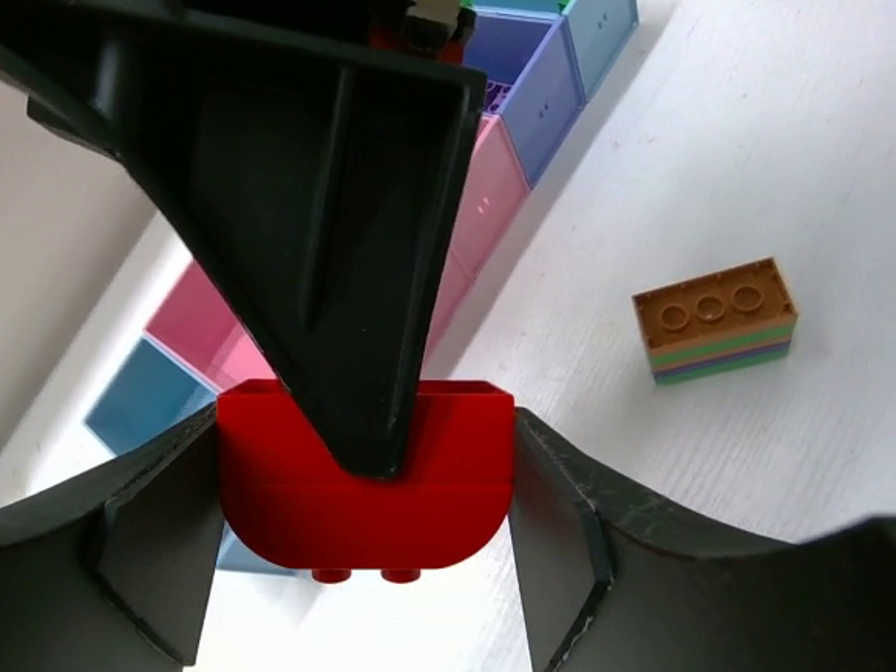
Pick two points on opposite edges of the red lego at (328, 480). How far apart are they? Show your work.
True size ≈ 6.3 cm
Edges: (219, 480), (509, 482)
Apparent size = √((509 − 219)² + (482 − 480)²) = 290 px
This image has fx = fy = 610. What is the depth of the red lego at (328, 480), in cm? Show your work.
Depth = focal length × true size ÷ apparent size = 610 × 6.3 ÷ 290 = 13.3 cm
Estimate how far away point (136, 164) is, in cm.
10.5
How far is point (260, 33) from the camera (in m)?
0.098
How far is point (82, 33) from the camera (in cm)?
9.8
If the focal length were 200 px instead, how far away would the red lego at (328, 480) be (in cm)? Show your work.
Depth = focal length × true size ÷ apparent size = 200 × 6.3 ÷ 290 = 4.3 cm
